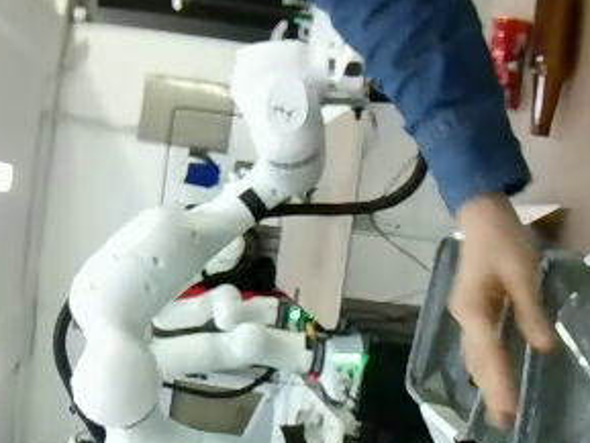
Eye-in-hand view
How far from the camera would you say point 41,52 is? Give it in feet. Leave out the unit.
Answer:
15.5
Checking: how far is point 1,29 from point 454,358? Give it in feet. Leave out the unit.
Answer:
12.0
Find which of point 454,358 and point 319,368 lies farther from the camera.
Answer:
point 319,368
